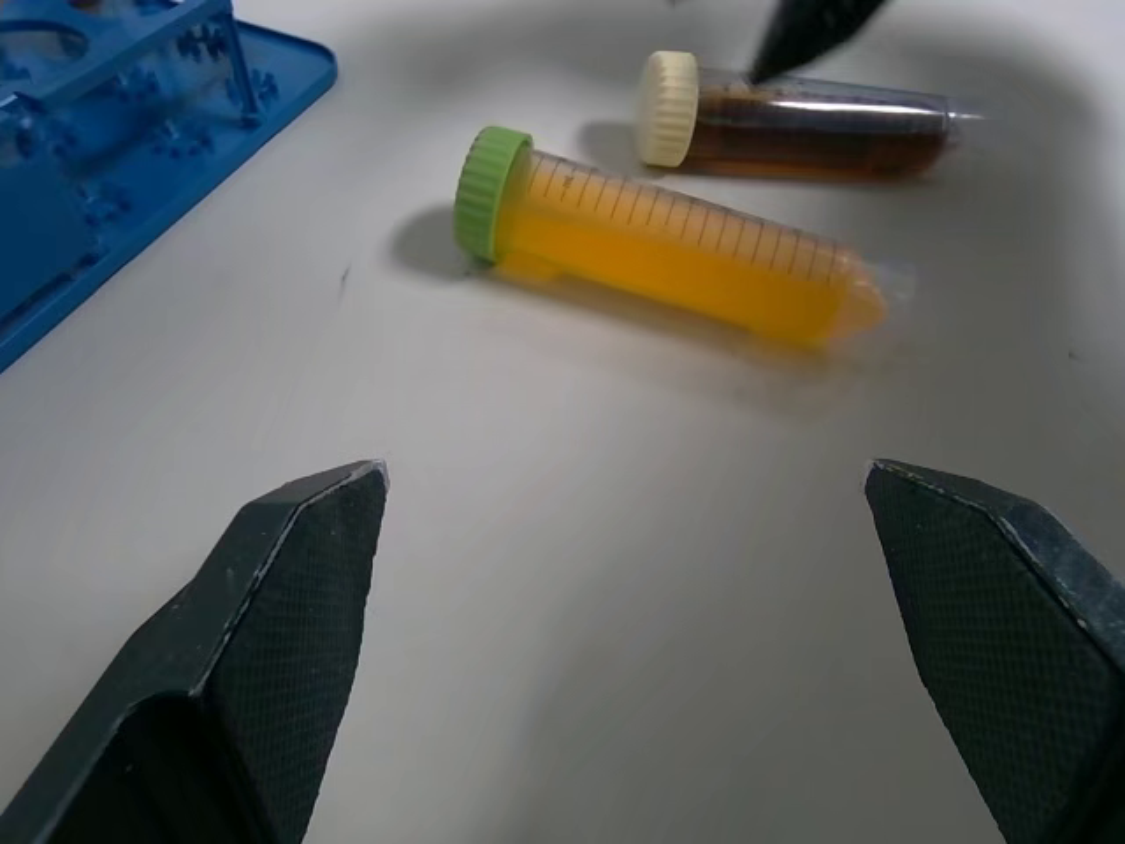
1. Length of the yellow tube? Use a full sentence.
Measured along its longest side, the yellow tube is about 109 millimetres.
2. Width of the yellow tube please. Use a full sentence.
A grasp on the yellow tube requires a jaw opening of about 28 millimetres.
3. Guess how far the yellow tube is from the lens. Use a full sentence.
In camera coordinates, the yellow tube has a depth of 178 millimetres.
